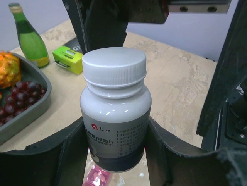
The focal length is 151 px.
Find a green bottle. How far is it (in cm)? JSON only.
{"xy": [30, 36], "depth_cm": 43.2}
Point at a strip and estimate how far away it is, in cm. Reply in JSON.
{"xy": [96, 176], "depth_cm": 30.2}
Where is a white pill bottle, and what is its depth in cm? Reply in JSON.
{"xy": [115, 116], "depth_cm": 8.8}
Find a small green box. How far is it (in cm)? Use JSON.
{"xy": [69, 58], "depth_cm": 46.8}
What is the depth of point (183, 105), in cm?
45.2
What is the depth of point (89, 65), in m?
0.080
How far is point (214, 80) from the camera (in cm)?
7.5
